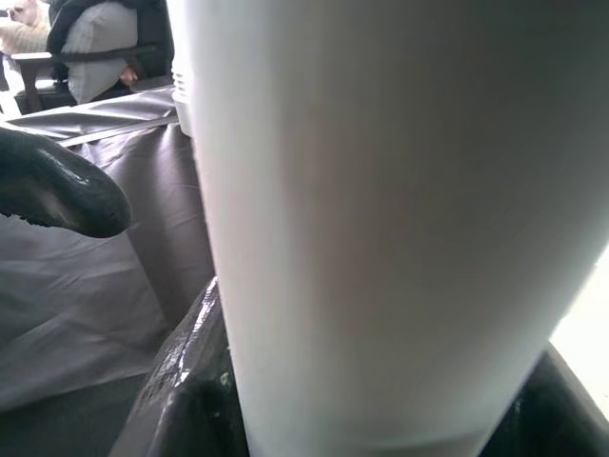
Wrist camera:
Query: Compute the norm of the vector from the point at column 361, row 75 to the leg at column 370, row 220. Tell me briefly.
Result: Roughly 17 mm.
Query: How far is the point at column 308, row 356 from the point at column 370, row 285? Tell me briefly.
Result: They're about 16 mm apart.
Query: how far is the point at column 162, row 290 from the point at column 151, row 126 in real life
Tell me briefly.
Result: 230 mm or so.
Query: Between the point at column 384, row 113 and the point at column 510, row 89, how far is it? Tell me briefly.
Result: approx 13 mm
Query: 90 mm — is the point at column 162, row 290 closer than that to the camera? Yes or no?
Result: No
